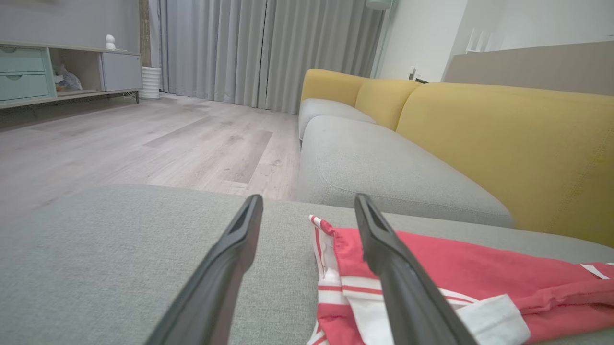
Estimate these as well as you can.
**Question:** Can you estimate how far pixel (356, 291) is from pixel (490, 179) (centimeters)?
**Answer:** That's roughly 82.2 cm.

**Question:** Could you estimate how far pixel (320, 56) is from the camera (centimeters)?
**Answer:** The camera is 323.0 cm from pixel (320, 56).

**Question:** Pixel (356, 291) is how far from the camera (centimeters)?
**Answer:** Around 18.5 cm.

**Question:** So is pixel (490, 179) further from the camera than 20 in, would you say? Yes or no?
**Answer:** Yes.

